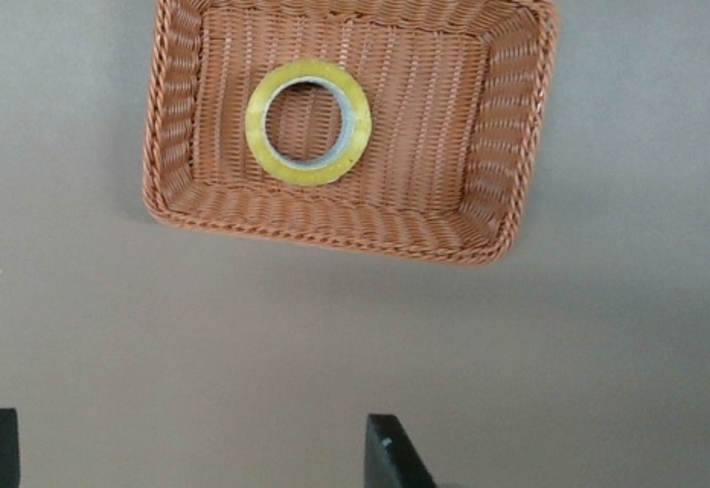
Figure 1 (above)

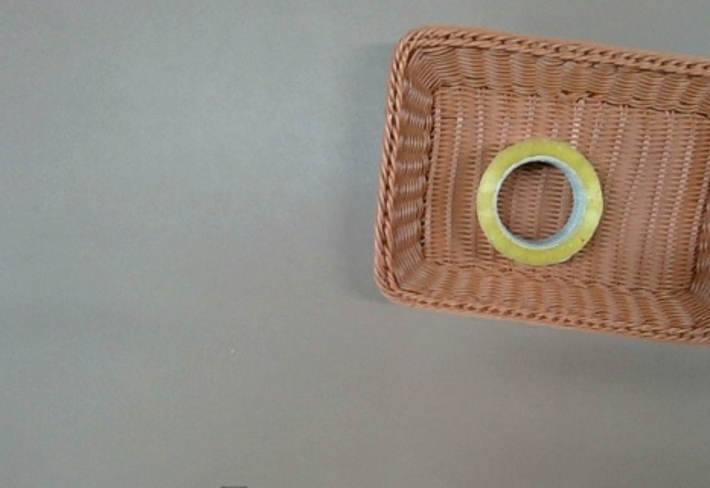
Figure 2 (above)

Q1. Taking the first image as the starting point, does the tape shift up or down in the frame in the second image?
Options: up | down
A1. down

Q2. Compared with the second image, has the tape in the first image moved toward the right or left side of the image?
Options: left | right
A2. left

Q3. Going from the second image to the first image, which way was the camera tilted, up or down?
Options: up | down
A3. down

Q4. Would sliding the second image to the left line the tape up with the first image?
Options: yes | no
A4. yes

